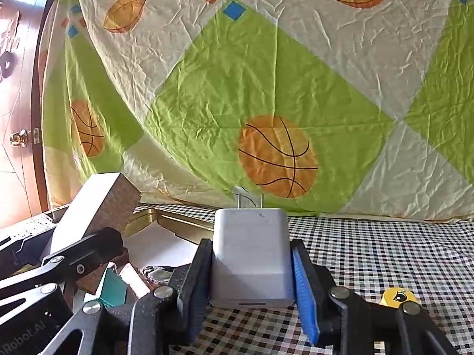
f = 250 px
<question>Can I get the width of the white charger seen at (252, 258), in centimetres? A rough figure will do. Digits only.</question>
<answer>3</answer>
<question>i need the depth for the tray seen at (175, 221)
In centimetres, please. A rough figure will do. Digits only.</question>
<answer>39</answer>
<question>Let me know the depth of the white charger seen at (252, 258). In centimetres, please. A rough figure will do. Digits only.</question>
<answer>10</answer>
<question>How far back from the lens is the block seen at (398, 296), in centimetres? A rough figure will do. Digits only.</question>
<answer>20</answer>
